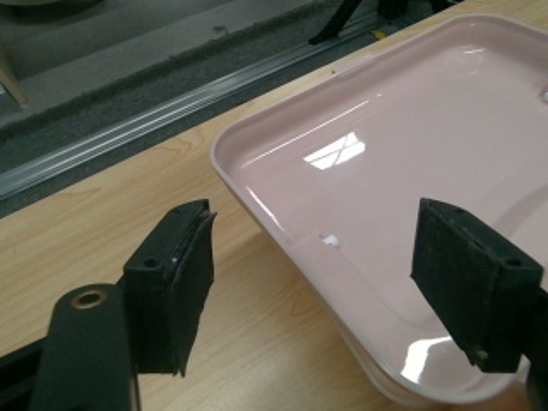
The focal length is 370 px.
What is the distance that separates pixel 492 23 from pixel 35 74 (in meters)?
1.47

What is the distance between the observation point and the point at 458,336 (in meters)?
0.08

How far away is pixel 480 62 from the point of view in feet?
0.80

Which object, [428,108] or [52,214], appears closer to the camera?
[428,108]

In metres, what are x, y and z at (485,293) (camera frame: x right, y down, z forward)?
(0.040, 0.017, 0.070)

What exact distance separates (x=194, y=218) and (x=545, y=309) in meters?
0.07

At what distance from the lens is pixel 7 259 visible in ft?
0.87

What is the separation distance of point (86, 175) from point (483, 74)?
41.79 inches

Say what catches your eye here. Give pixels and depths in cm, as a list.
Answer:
- pink lid (461,172): 19.1 cm

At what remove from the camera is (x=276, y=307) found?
0.801 feet

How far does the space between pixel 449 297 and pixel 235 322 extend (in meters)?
0.18

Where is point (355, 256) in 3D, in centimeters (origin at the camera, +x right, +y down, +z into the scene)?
(3.6, 2.3, 16.6)

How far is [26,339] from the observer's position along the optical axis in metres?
0.24

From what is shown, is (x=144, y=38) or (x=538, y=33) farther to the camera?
(x=144, y=38)

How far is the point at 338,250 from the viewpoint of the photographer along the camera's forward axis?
0.16 metres

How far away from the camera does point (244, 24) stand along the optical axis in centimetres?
141.2

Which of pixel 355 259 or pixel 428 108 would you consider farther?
pixel 428 108

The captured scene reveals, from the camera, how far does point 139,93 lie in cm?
122.5
